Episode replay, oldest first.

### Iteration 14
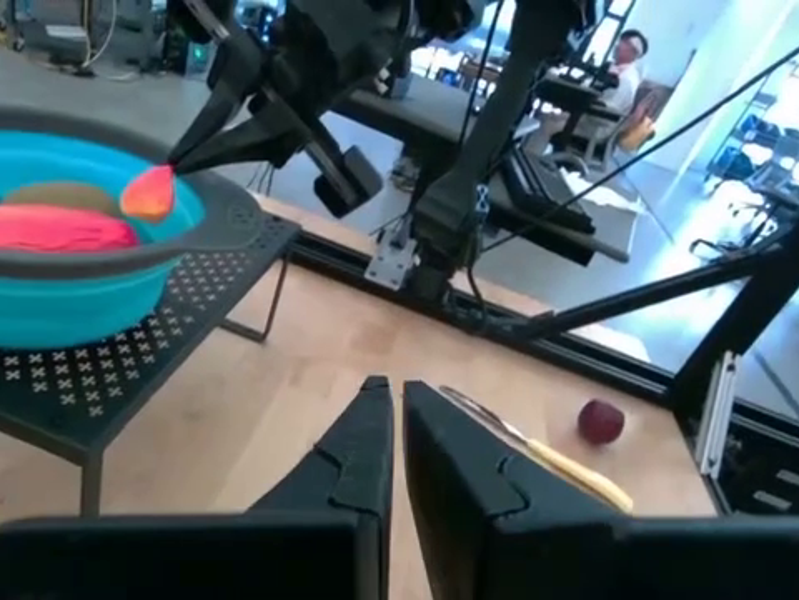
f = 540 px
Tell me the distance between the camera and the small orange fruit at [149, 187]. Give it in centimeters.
32.5 cm

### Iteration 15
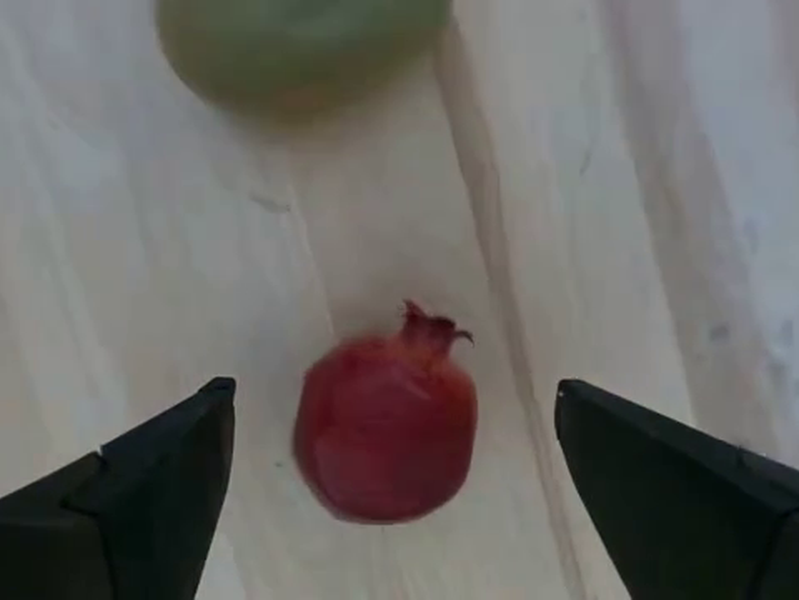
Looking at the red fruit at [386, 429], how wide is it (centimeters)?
4.1 cm
